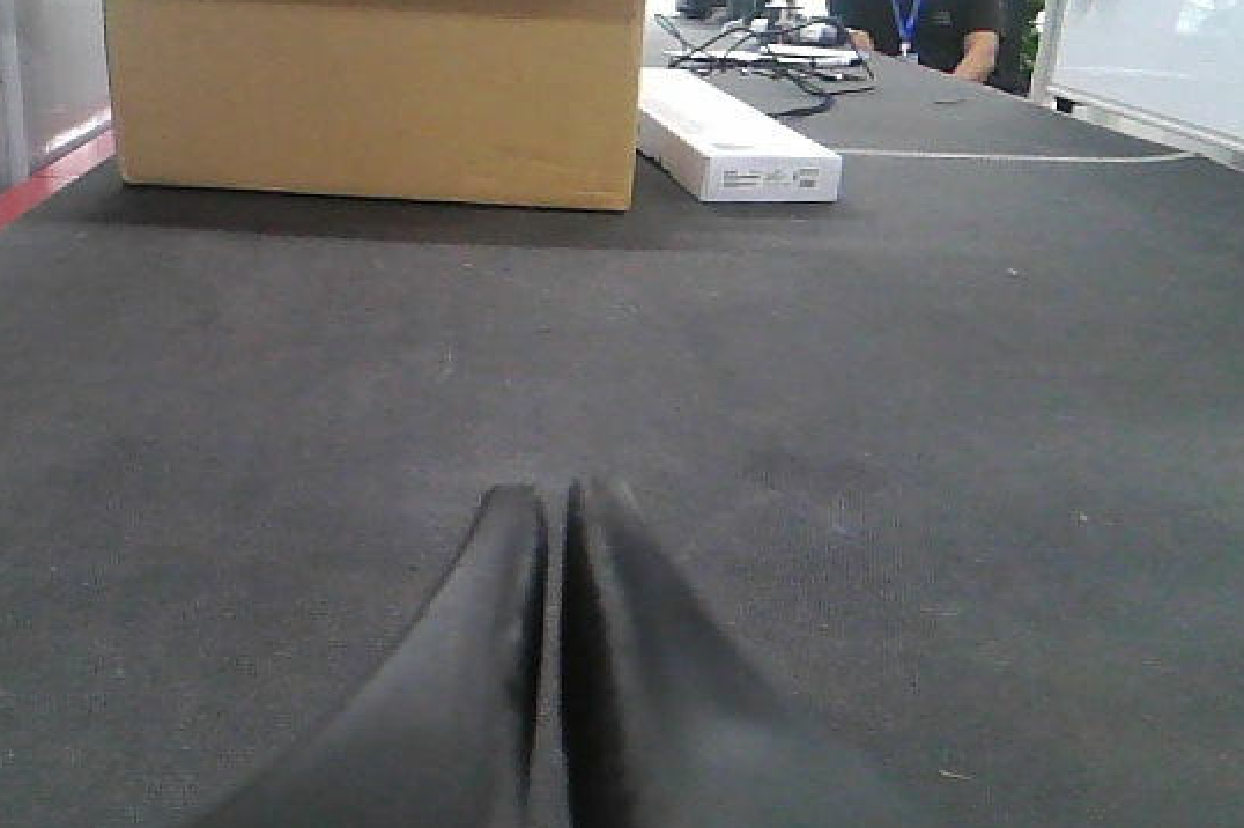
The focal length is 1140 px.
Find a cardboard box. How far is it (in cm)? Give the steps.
Location: (368, 56)
Edges: (106, 38), (639, 69)
Apparent size = sqrt((639 - 106)^2 + (69 - 38)^2) = 534 px
Actual size: about 45.0 cm
Depth = focal length * actual size / apparent size = 1140 * 45.0 / 534 = 96.1 cm
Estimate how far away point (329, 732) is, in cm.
7.2
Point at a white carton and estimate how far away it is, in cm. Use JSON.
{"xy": [738, 151], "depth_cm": 110.2}
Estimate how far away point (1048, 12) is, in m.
1.869
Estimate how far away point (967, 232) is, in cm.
103.4
